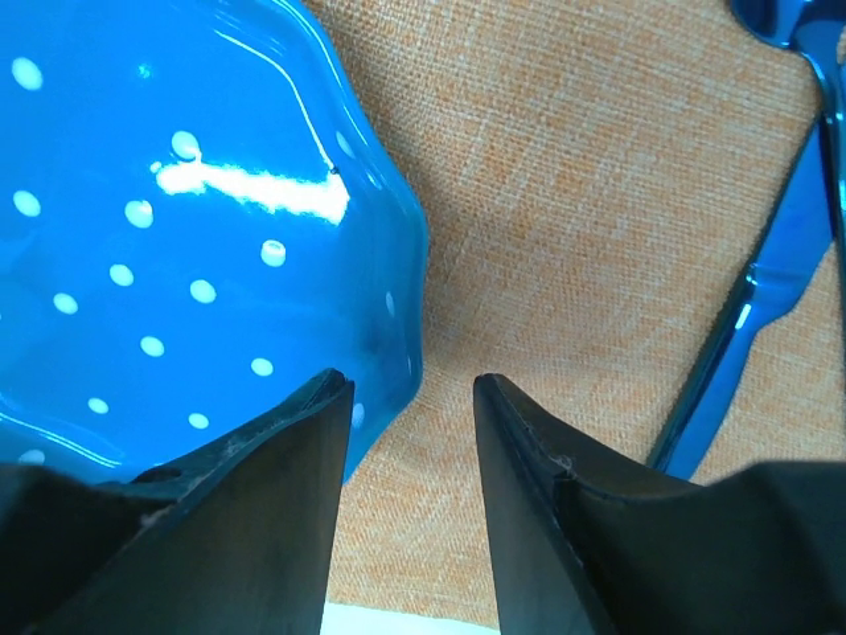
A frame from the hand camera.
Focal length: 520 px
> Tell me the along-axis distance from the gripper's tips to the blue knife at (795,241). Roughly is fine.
about 0.03 m
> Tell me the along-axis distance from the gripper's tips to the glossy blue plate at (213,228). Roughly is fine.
about 0.03 m
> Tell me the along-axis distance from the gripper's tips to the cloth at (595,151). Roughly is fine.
about 0.04 m
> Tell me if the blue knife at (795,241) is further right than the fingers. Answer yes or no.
yes
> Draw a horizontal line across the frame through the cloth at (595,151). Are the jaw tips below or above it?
below
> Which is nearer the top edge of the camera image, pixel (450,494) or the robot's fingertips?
the robot's fingertips
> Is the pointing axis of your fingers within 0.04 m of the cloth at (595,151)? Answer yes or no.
no
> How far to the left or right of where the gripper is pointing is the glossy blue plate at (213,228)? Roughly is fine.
left by 0.06 m
